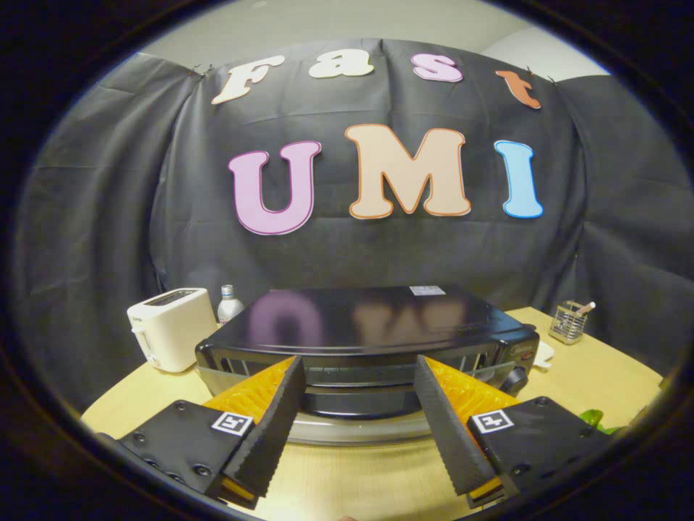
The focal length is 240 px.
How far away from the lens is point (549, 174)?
0.545 metres

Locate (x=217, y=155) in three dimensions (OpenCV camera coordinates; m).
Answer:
(-0.440, -0.402, 0.634)

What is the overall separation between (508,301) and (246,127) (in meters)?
1.085

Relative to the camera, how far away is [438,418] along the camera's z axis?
0.259 feet

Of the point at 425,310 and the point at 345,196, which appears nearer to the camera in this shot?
the point at 425,310

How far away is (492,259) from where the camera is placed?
0.617 m

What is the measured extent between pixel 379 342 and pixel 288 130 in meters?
0.709

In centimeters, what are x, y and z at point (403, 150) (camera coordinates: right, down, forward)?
(15.1, -35.2, 58.2)

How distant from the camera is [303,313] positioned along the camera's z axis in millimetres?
267

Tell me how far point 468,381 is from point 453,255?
1.931 ft

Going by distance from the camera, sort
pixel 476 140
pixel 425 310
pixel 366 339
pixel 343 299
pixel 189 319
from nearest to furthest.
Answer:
pixel 366 339, pixel 425 310, pixel 343 299, pixel 189 319, pixel 476 140

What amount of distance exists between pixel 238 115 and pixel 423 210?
733 mm

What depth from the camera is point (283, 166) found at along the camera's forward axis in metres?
0.626

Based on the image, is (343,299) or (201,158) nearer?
(343,299)

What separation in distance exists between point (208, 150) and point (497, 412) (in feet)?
3.069

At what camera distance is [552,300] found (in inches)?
24.35

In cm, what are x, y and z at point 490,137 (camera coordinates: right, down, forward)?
(44.6, -46.1, 55.7)

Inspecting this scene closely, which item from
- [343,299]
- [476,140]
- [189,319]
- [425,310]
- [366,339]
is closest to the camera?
[366,339]

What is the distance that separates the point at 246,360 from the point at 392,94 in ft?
2.727

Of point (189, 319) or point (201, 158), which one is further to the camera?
point (201, 158)

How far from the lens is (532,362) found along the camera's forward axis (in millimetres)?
163

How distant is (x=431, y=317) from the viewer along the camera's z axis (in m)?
0.237

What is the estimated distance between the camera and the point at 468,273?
0.630 metres
